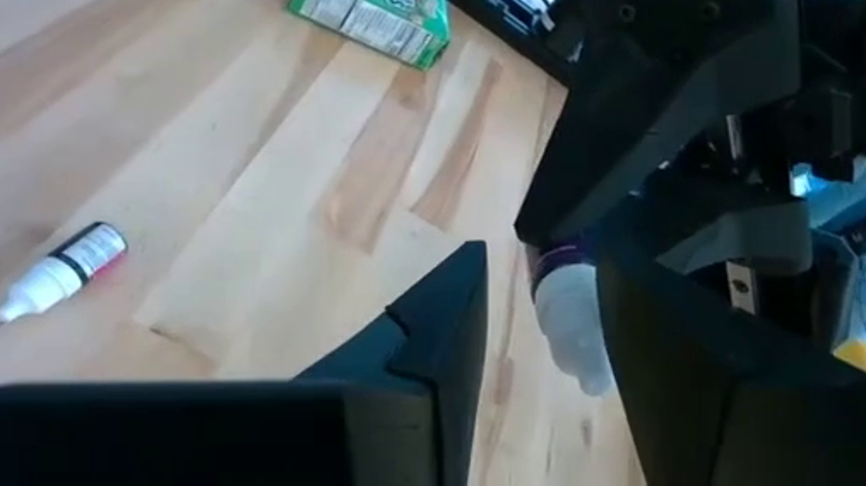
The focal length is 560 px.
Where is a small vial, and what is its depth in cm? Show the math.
Location: (96, 247)
Edge pixels: (44, 257), (71, 293)
Size in pixels = sqrt((71 - 44)^2 + (293 - 257)^2) = 45 px
Actual size ≈ 1.7 cm
Depth = focal length * actual size / size in pixels = 560 * 1.7 / 45 = 21.2 cm
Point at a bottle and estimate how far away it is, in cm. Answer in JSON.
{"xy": [563, 271], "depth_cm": 11.7}
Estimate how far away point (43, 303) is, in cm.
21.6
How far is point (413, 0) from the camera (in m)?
0.454
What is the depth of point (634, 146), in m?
0.128
